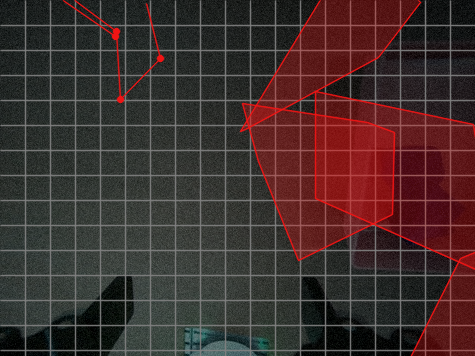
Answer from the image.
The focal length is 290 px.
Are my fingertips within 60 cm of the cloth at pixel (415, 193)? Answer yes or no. yes
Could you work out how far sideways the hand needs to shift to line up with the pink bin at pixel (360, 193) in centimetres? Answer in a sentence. The TCP must translate sideways to align with the pink bin at pixel (360, 193), by 18.9 cm right.
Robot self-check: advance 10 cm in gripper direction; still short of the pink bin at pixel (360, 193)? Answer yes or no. yes
